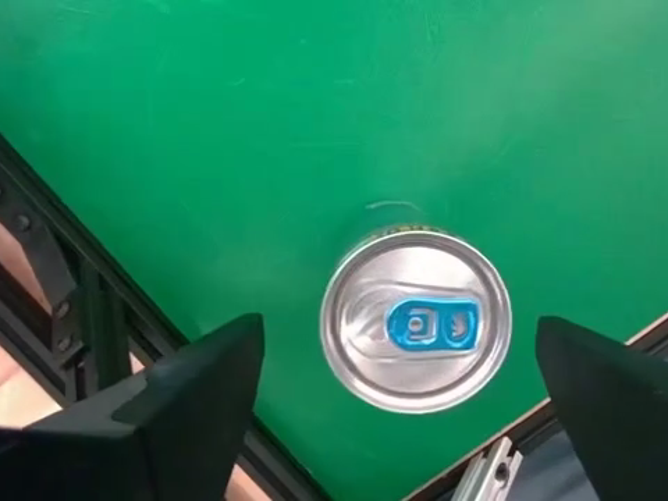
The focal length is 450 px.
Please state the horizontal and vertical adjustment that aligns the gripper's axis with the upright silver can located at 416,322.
0.4 cm right and 0.1 cm up

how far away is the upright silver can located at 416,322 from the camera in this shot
11.3 cm

